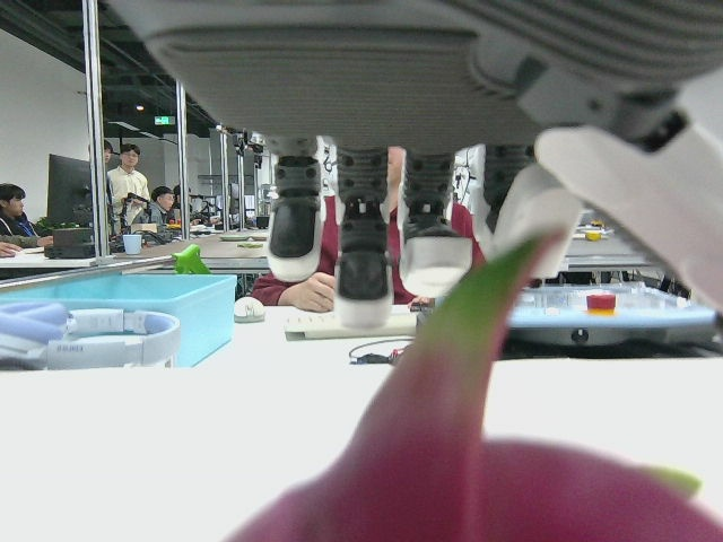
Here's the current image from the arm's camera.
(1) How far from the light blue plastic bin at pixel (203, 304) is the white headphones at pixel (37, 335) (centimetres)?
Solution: 27.4
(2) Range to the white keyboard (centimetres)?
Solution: 85.0
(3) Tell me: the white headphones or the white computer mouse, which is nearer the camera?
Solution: white headphones
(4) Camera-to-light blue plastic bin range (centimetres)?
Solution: 71.7
